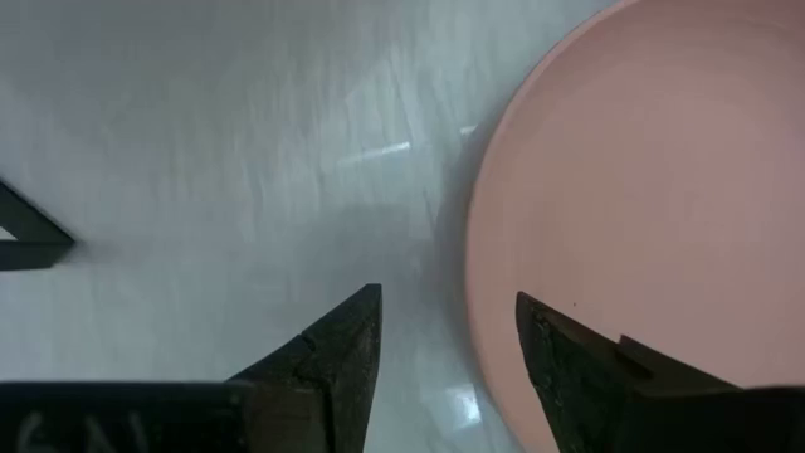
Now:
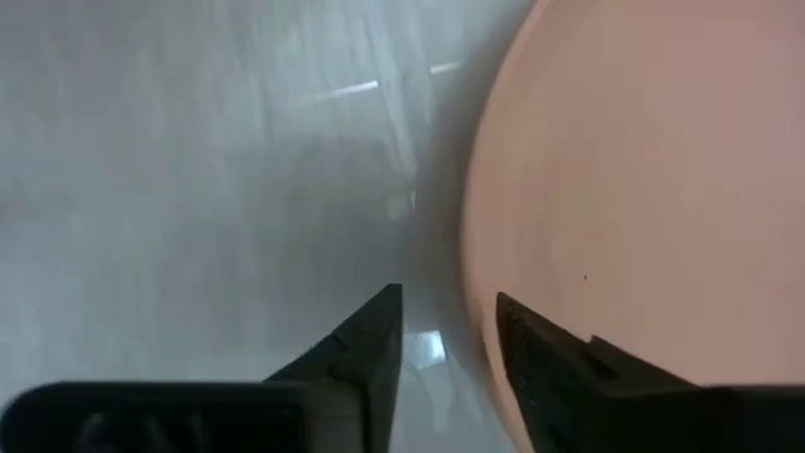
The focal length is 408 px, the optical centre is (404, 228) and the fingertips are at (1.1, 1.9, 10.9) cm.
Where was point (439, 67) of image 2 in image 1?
[463, 129]
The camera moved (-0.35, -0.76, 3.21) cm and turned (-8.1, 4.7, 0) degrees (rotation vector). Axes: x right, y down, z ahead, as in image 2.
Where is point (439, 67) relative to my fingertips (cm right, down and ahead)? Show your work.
Same point in image 1: (463, 129)
Lens distortion: too large to triangulate
Estimated depth ≈ 11.5 cm
Right of the camera = (x − centre x) × depth / focal length = (439 − 404) × 11.5 / 408 = 1.0 cm
Down from the camera = (y − centre y) × depth / focal length = (67 − 228) × 11.5 / 408 = -4.5 cm
From the fingertips = (right, down, depth) − fingertips = (1.0, -4.5, 11.5) − (1.1, 1.9, 10.9) = (-0.1, -6.4, 0.6) cm
Is that point where the fingertips would close? no
